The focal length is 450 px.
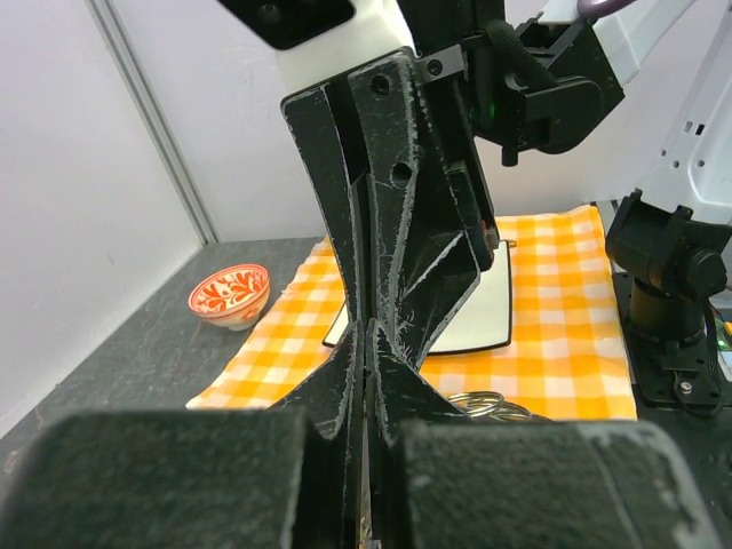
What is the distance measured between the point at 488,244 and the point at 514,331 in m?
0.33

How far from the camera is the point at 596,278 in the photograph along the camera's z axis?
1.789 feet

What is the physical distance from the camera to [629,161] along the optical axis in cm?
66.9

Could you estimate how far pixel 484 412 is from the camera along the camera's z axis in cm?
41.6

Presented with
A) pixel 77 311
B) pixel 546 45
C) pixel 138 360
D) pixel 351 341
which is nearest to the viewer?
pixel 351 341

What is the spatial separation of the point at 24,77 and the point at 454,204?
0.72 metres

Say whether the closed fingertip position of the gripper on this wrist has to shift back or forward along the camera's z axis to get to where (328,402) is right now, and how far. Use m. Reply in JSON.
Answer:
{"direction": "back", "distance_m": 0.065}

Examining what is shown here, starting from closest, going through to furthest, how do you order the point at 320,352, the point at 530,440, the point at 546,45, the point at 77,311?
the point at 530,440 < the point at 546,45 < the point at 320,352 < the point at 77,311

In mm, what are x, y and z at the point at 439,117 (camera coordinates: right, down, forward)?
(27, -65, 182)

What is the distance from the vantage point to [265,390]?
20.04 inches

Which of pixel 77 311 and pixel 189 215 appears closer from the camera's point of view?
pixel 77 311

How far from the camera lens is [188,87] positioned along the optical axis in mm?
773

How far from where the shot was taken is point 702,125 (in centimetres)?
34.5

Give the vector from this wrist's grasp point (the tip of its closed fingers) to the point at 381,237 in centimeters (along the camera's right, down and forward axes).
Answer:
(0.5, -3.3, 1.3)

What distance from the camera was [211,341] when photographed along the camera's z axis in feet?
2.04

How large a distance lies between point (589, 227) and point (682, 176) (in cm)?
28.7

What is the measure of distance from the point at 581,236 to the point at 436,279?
518mm

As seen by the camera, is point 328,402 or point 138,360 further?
point 138,360

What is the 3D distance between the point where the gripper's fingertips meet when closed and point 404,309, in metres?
0.02

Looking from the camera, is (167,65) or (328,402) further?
(167,65)

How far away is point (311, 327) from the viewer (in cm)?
59.1

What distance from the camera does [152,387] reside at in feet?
1.86

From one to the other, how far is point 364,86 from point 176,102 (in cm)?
75.8

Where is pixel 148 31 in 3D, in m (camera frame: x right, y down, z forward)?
(-0.371, -0.404, 0.733)

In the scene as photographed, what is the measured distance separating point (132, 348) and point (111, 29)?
522 millimetres

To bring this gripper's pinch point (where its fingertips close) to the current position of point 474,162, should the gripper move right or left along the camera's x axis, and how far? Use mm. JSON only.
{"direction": "right", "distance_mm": 45}

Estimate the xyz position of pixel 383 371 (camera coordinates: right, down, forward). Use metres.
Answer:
(0.003, 0.022, 0.103)
